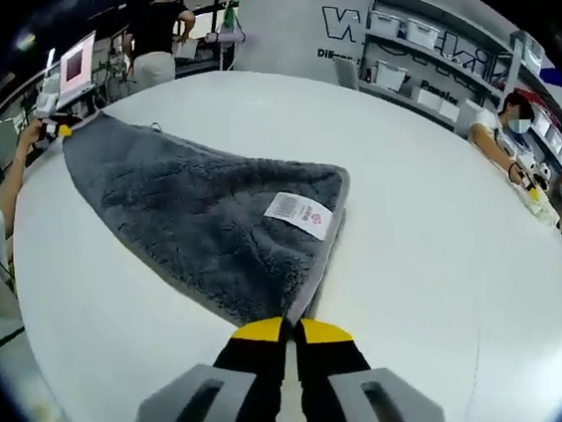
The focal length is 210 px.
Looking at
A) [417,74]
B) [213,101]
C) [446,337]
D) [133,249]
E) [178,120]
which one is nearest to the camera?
[446,337]

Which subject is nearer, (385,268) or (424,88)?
(385,268)

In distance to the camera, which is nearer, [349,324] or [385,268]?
[349,324]

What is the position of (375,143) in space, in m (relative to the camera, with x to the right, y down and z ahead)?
(0.169, -0.123, 0.339)

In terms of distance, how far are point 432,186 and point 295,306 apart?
27.1cm

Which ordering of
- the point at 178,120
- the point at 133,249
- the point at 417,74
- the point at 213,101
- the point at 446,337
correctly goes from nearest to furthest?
the point at 446,337 < the point at 133,249 < the point at 178,120 < the point at 213,101 < the point at 417,74

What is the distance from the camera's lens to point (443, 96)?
159.8 cm

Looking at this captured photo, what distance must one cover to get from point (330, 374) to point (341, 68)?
157.2 centimetres

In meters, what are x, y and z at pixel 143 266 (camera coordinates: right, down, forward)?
(-0.116, 0.045, 0.145)

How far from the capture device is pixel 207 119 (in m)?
0.402

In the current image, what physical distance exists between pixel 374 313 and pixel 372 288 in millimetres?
21

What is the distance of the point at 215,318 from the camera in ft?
0.397

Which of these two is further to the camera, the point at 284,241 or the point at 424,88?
the point at 424,88

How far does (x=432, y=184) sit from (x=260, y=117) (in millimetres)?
342

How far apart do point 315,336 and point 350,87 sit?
1470 mm

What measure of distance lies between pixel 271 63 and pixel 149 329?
2914 mm

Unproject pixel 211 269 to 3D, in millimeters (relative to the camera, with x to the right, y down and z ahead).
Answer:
(-50, 41, 140)

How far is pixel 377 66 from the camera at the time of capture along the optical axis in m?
1.539

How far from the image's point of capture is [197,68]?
1999 millimetres

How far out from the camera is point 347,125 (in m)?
0.397

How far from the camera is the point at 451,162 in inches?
13.07

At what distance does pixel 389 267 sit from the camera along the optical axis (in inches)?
6.04

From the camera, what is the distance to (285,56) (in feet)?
6.989
